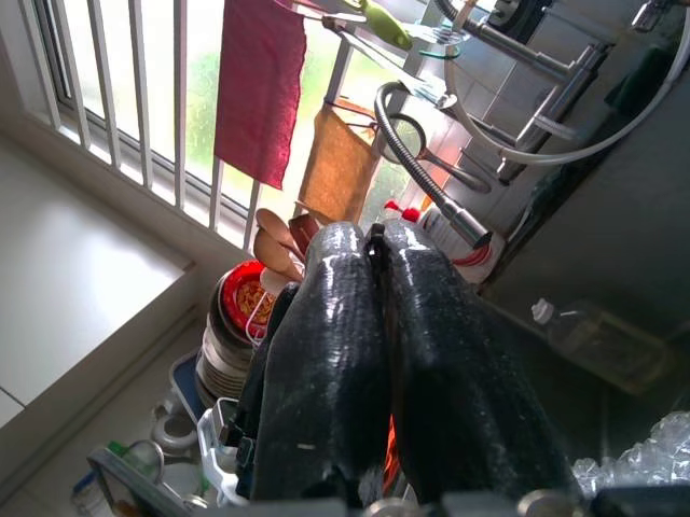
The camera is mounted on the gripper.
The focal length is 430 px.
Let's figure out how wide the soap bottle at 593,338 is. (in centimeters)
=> approx. 7.6cm
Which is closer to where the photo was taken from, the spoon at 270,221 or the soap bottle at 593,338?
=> the soap bottle
